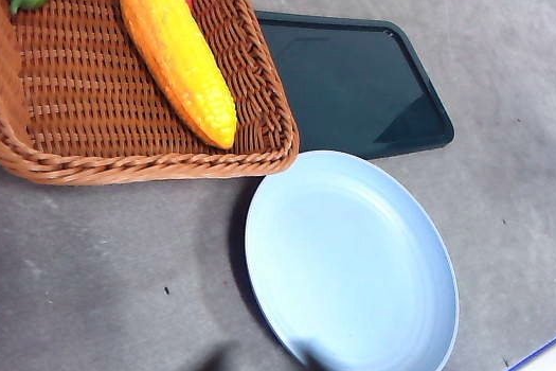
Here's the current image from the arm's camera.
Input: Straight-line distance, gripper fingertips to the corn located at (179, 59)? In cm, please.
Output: 26.4 centimetres
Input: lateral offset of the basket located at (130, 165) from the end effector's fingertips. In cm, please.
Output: left: 7.5 centimetres
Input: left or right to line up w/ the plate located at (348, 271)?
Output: right
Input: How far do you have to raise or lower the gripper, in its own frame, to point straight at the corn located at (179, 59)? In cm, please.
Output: up: 6.9 centimetres
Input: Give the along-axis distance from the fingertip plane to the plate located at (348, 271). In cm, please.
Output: 25.9 centimetres
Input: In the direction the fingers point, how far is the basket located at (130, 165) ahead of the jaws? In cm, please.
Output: 16.0 centimetres
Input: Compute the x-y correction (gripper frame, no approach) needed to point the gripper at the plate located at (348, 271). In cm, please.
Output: right: 6.9 centimetres and down: 9.6 centimetres
